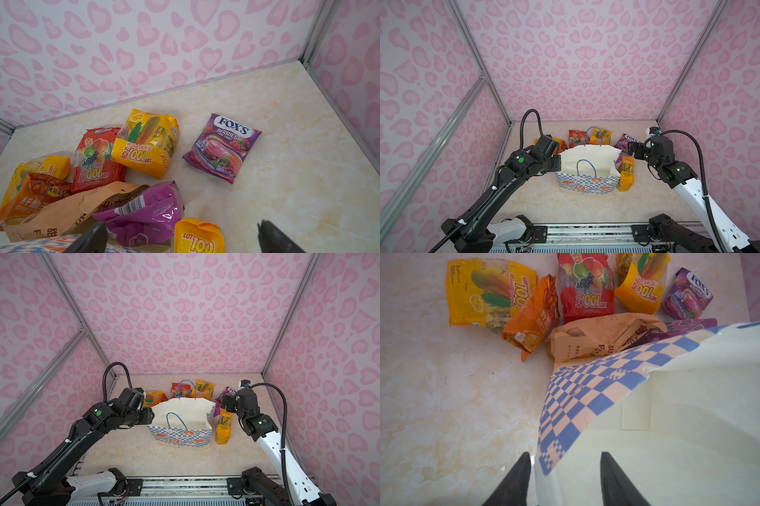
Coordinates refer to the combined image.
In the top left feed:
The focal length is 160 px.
<question>need to line up on the yellow snack at (197, 248), how much each way
[cm]</question>
<answer>2.2 right, 11.6 down</answer>
<question>Is the gripper currently to the right of the beige packet at (67, 211), so that it must move left? Reply YES or NO.</question>
<answer>YES</answer>
<question>Teleop check — nudging the hand 10cm forward, would it still be short of the beige packet at (67, 211)? Reply YES or NO.</question>
<answer>YES</answer>
<question>How much further along its pointing direction must the tool tip go to reach the level of the yellow snack at (197, 248), in cm? Just the number.</question>
<answer>5.9</answer>
